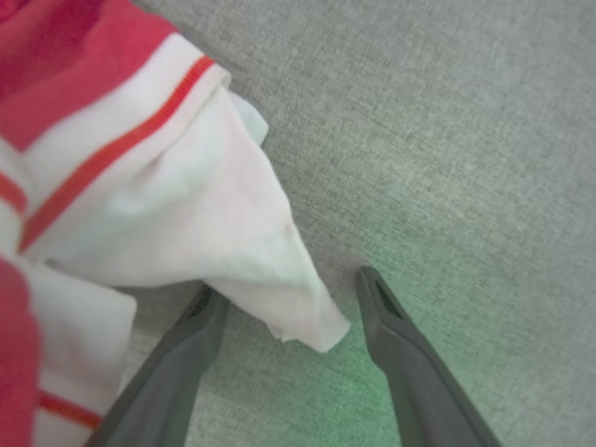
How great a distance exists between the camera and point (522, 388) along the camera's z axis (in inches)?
4.61

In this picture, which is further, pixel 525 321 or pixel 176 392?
pixel 525 321

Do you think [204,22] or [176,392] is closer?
[176,392]

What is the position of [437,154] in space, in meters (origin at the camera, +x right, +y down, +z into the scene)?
(0.049, -0.024, 0.110)

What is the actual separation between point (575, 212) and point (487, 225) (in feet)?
0.133

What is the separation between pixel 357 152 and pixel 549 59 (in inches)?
3.54

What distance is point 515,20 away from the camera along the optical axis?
11.8 centimetres

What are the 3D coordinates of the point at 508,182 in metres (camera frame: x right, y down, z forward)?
(0.077, -0.015, 0.115)

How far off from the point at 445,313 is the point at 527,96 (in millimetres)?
88

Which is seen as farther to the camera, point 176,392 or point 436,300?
point 436,300

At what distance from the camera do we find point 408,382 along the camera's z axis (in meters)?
0.069

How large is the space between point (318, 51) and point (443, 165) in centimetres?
5.9

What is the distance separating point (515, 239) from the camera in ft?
0.378

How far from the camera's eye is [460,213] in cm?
11.1

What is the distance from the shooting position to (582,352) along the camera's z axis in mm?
122

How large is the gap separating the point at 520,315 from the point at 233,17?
146mm

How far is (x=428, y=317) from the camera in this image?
0.110 metres

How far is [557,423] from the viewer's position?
4.78 inches

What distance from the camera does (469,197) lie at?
0.112 metres

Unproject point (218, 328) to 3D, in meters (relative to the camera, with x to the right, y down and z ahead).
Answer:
(-0.022, 0.030, 0.086)

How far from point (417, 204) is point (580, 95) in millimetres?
85
